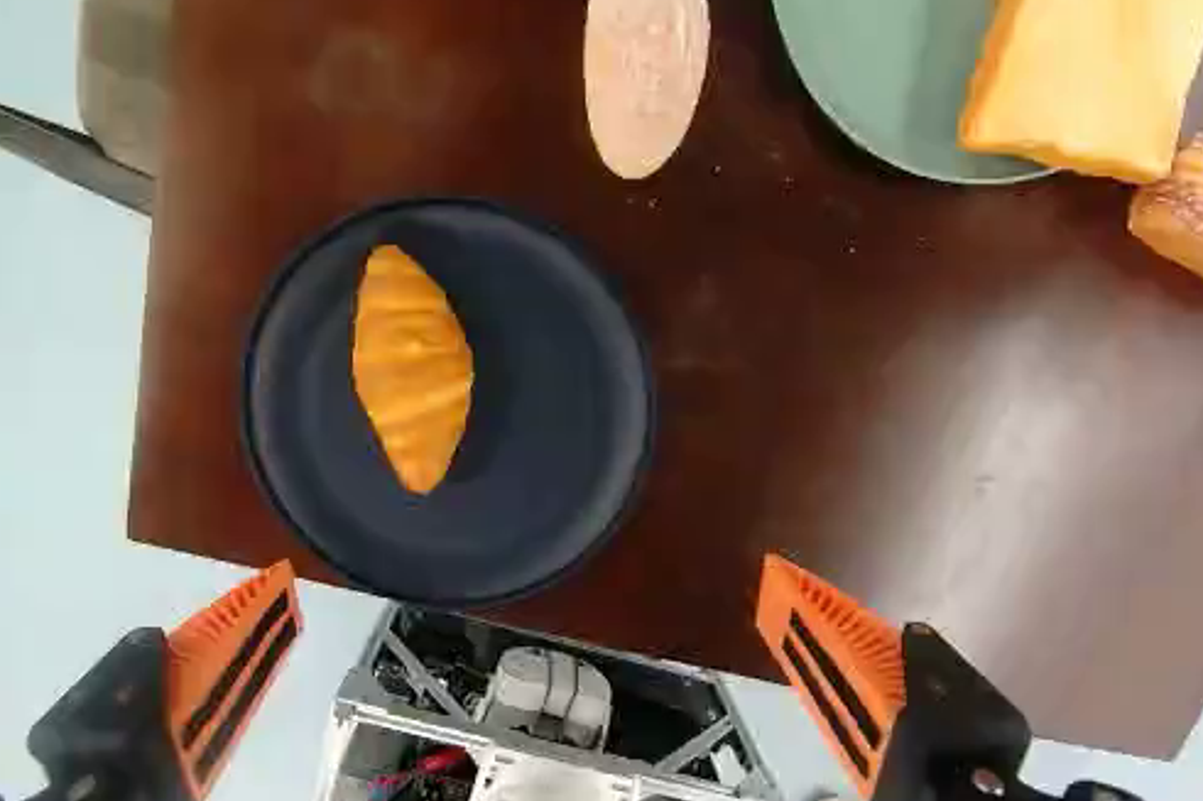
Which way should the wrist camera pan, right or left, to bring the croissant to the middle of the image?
left
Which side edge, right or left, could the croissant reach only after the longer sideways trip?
right
